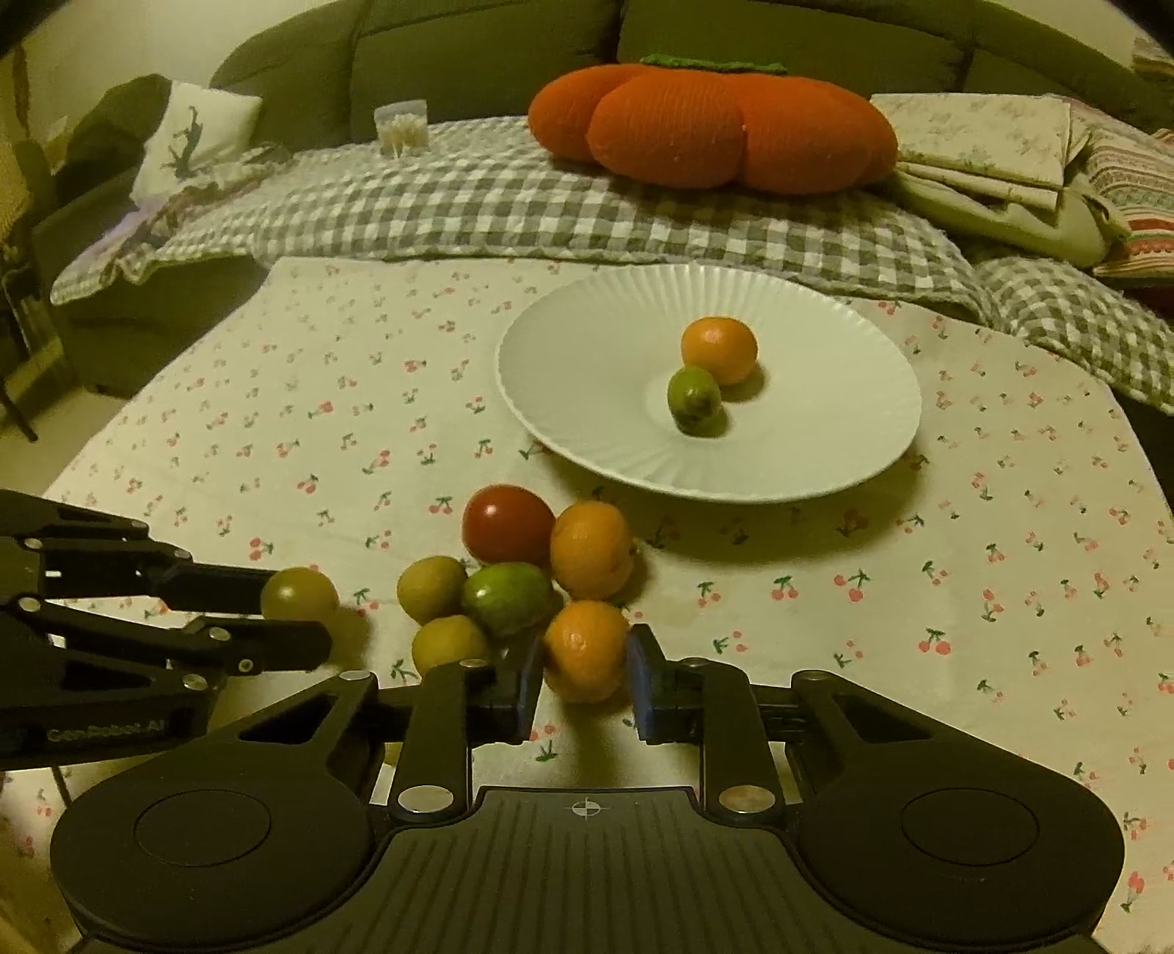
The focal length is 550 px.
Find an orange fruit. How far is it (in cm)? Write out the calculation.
Location: (715, 343)
Edges: (687, 327), (754, 367)
Size in pixels = sqrt((754 - 687)**2 + (367 - 327)**2) = 78 px
True size ~ 4.1 cm
Depth = focal length * true size / size in pixels = 550 * 4.1 / 78 = 28.9 cm
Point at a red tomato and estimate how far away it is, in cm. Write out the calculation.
Location: (507, 525)
Edges: (462, 522), (552, 526)
Size in pixels = sqrt((552 - 462)**2 + (526 - 522)**2) = 90 px
True size ~ 3.5 cm
Depth = focal length * true size / size in pixels = 550 * 3.5 / 90 = 21.4 cm
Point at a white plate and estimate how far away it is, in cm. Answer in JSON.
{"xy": [588, 359], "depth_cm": 28.8}
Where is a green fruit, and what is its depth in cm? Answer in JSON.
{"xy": [430, 584], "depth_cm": 19.2}
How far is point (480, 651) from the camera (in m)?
0.177
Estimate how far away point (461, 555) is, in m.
0.224
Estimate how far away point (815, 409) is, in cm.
26.1
